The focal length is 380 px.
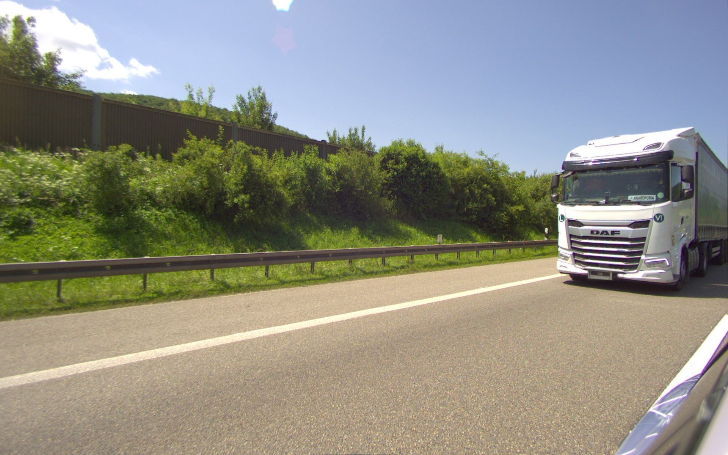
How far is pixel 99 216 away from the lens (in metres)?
10.2

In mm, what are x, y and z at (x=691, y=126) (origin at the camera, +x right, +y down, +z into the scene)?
(8520, -2402, 9668)

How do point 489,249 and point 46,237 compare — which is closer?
point 46,237

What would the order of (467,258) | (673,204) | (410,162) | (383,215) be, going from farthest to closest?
(410,162), (383,215), (467,258), (673,204)

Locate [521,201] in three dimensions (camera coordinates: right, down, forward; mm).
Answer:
(9637, -1237, 22365)

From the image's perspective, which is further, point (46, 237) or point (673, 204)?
point (46, 237)

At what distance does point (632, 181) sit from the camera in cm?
1060

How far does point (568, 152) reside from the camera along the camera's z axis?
10047mm

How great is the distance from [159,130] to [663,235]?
1613 cm

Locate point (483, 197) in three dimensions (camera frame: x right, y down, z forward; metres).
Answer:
(7.23, -1.42, 21.91)

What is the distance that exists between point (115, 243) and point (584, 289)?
1150cm

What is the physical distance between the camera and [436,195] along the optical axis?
20.2 m

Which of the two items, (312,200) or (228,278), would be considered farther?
(312,200)

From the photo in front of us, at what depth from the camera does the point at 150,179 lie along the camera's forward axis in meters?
11.8

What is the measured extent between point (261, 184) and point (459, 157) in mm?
13715

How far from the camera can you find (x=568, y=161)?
9872mm

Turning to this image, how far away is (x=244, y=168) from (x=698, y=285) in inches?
510

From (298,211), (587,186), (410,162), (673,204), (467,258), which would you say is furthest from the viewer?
(410,162)

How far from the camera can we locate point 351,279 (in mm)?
9838

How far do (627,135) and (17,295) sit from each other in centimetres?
1295

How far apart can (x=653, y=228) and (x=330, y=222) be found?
10527 millimetres

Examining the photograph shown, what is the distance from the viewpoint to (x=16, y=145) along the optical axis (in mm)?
11651

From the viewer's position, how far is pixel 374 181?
17217 mm
